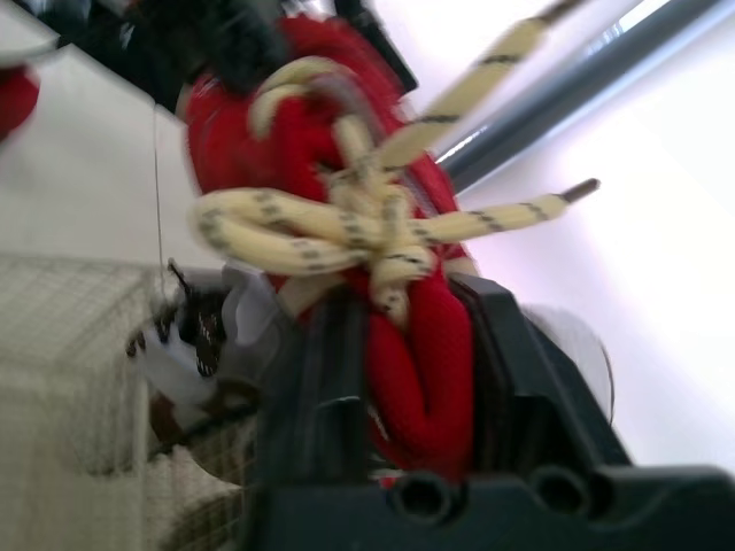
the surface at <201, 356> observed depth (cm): 20
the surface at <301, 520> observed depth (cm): 5
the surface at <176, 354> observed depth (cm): 19
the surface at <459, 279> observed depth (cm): 9
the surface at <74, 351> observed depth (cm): 33
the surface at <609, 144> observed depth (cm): 80
